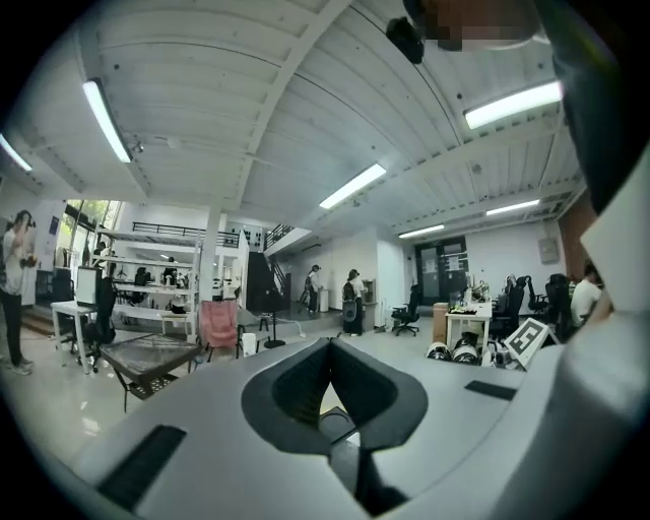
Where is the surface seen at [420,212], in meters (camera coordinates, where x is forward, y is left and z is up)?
(3.487, -2.351, 1.236)

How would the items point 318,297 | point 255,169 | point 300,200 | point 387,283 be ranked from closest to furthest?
point 255,169 < point 300,200 < point 387,283 < point 318,297

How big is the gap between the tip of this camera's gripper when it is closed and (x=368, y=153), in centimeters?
237.2

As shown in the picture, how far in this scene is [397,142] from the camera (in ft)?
5.228

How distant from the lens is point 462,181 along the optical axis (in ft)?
6.869

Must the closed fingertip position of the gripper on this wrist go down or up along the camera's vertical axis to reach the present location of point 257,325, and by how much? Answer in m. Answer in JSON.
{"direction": "down", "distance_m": 1.040}

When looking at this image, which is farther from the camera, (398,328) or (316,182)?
(398,328)

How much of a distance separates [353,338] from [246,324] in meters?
2.311

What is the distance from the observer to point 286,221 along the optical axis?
362.2cm

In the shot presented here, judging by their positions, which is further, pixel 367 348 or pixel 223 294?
pixel 223 294

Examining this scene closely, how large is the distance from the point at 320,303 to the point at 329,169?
3.930 m

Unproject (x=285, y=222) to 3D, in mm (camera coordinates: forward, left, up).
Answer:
(3620, 1047, 935)

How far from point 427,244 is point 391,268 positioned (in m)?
2.146

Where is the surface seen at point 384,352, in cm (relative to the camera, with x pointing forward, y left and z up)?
(244.5, -100.3, -166.1)

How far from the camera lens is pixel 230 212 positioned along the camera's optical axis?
2.939m

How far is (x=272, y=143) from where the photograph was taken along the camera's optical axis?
5.350 ft

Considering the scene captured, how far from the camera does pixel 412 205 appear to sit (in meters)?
3.195

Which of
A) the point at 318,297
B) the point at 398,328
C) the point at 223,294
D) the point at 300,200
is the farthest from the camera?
the point at 223,294

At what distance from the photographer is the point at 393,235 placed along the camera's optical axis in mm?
4640

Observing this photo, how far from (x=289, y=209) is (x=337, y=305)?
10.603 feet

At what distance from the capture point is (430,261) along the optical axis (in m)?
5.075

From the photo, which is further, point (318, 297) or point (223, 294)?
point (223, 294)

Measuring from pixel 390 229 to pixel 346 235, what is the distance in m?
1.399

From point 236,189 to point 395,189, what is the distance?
3.050 metres

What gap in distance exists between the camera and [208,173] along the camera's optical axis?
1.960 m

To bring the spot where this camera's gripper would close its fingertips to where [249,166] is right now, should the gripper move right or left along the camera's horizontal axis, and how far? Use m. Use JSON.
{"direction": "left", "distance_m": 1.074}

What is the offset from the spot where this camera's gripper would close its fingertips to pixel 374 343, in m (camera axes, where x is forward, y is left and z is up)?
(2.789, -0.936, -1.668)
